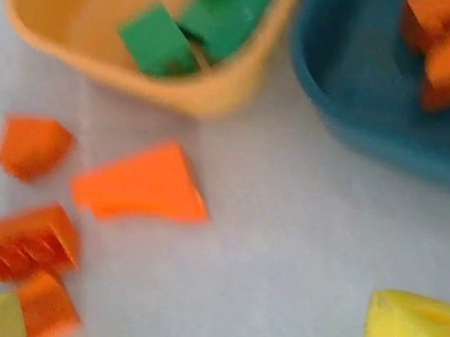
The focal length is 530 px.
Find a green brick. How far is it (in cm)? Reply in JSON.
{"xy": [161, 51], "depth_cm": 29.9}
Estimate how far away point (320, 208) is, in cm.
28.0
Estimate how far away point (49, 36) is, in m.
0.330
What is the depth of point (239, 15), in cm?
29.8
